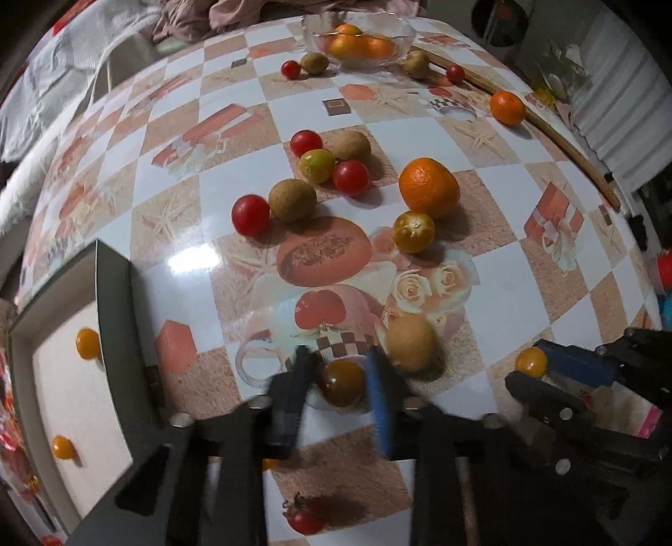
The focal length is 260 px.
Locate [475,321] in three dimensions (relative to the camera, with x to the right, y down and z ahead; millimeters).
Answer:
(79, 20, 135)

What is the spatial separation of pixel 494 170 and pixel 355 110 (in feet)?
0.409

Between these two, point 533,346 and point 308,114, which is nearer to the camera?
point 533,346

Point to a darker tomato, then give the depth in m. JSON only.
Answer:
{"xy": [342, 383], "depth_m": 0.109}

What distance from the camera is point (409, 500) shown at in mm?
106

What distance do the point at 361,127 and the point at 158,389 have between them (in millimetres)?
231

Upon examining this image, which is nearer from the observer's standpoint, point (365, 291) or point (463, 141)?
point (365, 291)

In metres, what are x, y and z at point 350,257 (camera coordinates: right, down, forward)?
(0.007, -0.016, 0.144)

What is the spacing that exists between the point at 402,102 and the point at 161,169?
0.218 meters

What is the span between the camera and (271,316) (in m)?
0.134

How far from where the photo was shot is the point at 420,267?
0.143 meters

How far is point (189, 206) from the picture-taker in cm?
15.2

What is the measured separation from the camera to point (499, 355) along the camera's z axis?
129 millimetres

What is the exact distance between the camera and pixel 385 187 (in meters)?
0.157

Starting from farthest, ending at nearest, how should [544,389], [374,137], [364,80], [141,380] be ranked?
[364,80] → [374,137] → [141,380] → [544,389]

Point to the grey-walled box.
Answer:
(114, 319)

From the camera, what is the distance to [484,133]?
0.590ft

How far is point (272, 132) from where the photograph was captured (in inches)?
6.75

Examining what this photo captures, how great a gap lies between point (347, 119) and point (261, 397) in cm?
20.0
